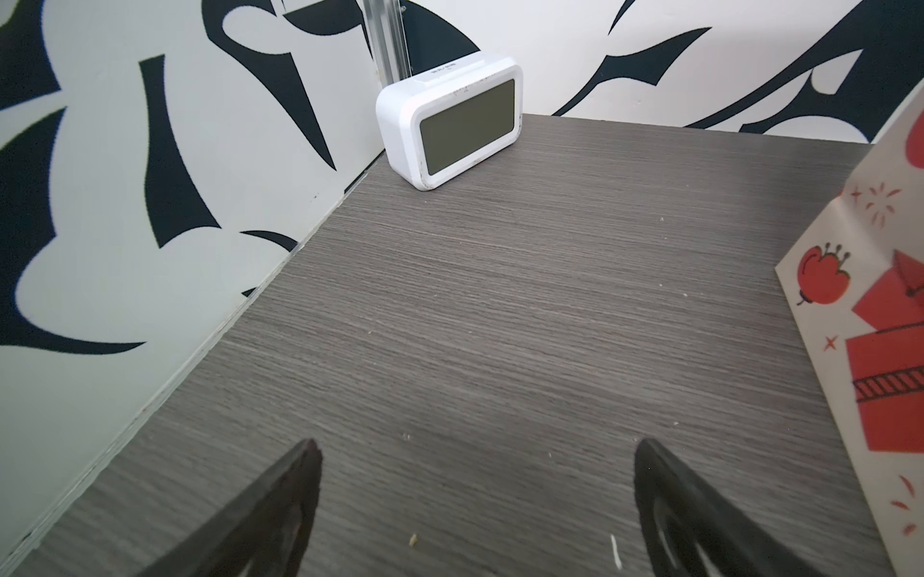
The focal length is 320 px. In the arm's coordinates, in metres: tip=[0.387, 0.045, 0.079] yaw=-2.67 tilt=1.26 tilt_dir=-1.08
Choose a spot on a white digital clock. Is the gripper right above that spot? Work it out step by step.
White digital clock: at (450, 115)
Going straight down, the gripper lands at: (478, 516)
Gap right in the picture ≈ -0.016 m
Gap up in the picture ≈ 0.251 m
Picture right, in the arm's axes = (cos(yaw), sin(yaw)) = (cos(-2.67), sin(-2.67)) = (-0.891, -0.454)
Picture up, in the arm's axes = (-sin(yaw), cos(yaw)) = (0.454, -0.891)
Move = gap right × picture right + gap up × picture up = -0.016 × (-0.891, -0.454) + 0.251 × (0.454, -0.891) = (0.128, -0.216) m
Goal = tip + move = (0.387, 0.045) + (0.128, -0.216) = (0.515, -0.171) m
Distance to move = √(0.128² + (-0.216)²) = 0.251 m
Lined up (within 0.02 m)? 0.251 ≥ 0.02, so no
